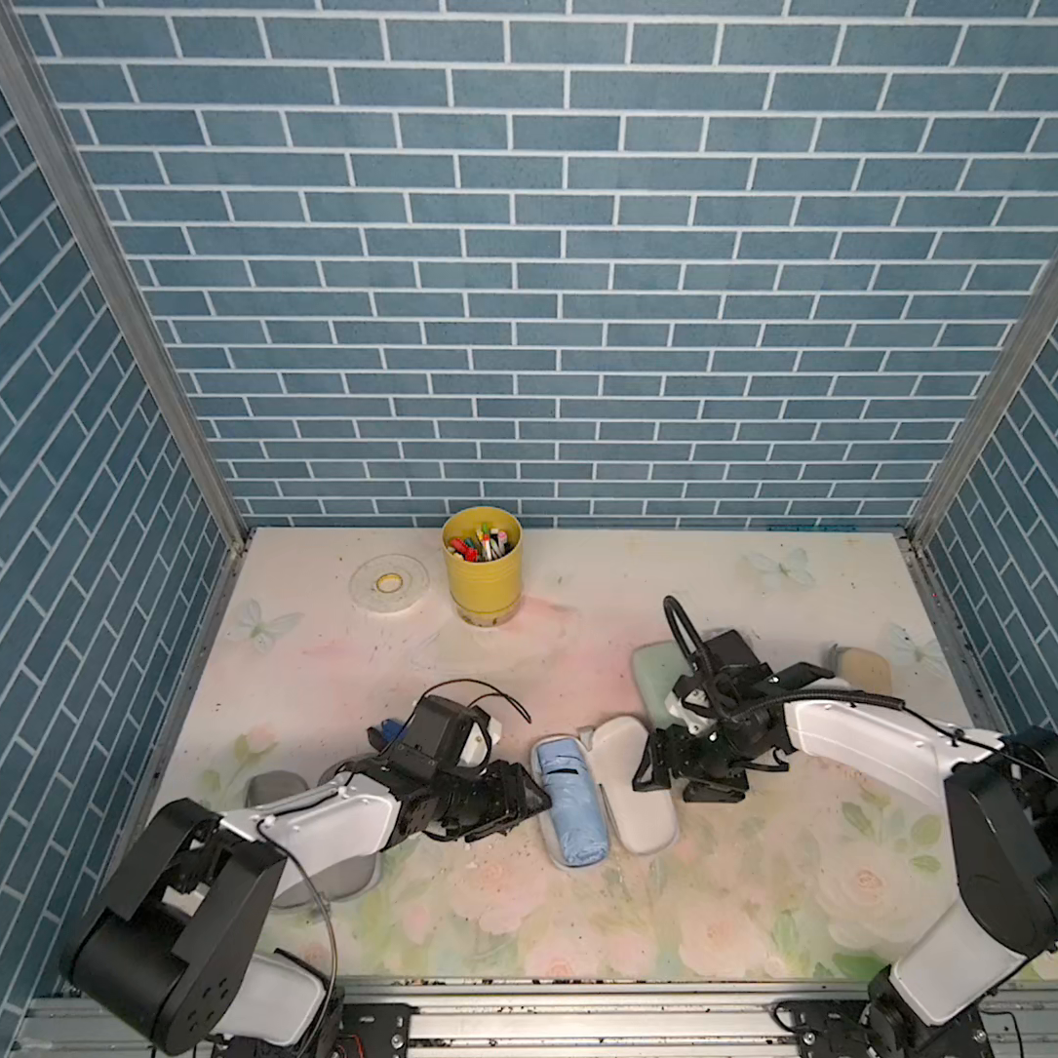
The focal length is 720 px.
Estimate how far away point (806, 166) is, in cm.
82.6
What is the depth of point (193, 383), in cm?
104.6
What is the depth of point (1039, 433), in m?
0.98
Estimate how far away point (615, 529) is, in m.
1.25
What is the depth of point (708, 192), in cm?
84.7
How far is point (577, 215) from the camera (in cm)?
86.9
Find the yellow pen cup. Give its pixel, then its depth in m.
(484, 543), 1.012 m
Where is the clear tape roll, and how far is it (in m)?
(391, 582), 1.158 m
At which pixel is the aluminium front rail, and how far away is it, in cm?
(480, 1041), 76.6 cm
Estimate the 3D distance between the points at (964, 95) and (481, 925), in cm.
106.7
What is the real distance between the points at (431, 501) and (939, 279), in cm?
80.3
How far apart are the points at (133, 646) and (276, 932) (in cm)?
43.5
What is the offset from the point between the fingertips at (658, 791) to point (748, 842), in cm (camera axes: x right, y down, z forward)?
11.3, 6.6, 0.9
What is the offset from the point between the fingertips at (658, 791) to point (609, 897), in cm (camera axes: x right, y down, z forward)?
-6.3, 11.7, -3.6
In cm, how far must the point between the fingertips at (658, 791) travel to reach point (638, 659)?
20.7
